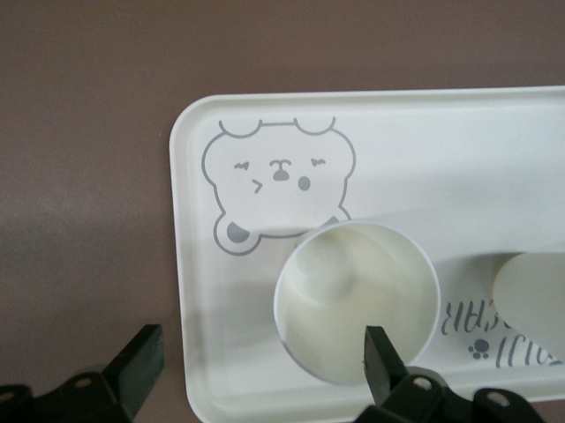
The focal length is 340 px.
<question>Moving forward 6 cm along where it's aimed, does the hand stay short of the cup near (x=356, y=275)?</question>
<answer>Yes</answer>
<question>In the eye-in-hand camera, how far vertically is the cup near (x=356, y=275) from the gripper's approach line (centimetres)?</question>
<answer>1.4 up</answer>
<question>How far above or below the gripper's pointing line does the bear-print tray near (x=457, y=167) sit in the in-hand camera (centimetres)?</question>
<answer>8.9 up</answer>
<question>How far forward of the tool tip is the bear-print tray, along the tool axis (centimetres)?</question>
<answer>8.6</answer>
